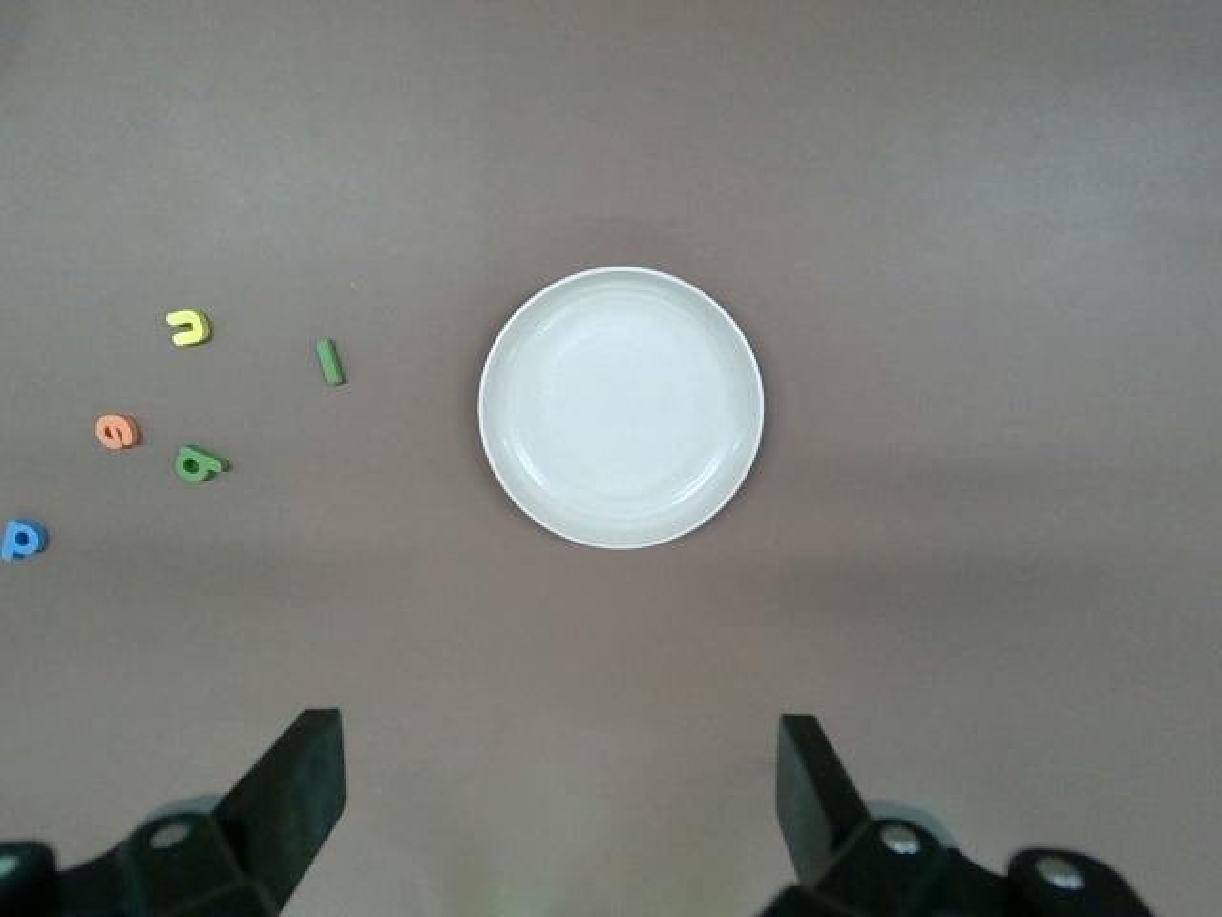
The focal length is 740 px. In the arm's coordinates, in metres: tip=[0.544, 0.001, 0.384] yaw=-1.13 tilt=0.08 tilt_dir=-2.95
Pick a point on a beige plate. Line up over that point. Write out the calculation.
Beige plate: at (621, 407)
Going straight down, the gripper lands at: (605, 442)
Offset right in the picture ≈ 0.012 m
Offset up in the picture ≈ 0.025 m
Picture right, in the arm's axes = (cos(yaw), sin(yaw)) = (cos(-1.13), sin(-1.13)) = (0.427, -0.904)
Picture up, in the arm's axes = (-sin(yaw), cos(yaw)) = (0.904, 0.427)
Move = offset right × picture right + offset up × picture up = 0.012 × (0.427, -0.904) + 0.025 × (0.904, 0.427) = (0.028, 0.000) m
New position = tip + move = (0.544, 0.001) + (0.028, 0.000) = (0.572, 0.001) m
Length of the move = √(0.028² + 0.000²) = 0.028 m
Lined up before moving (within 0.02 m)? 0.028 ≥ 0.02, so no
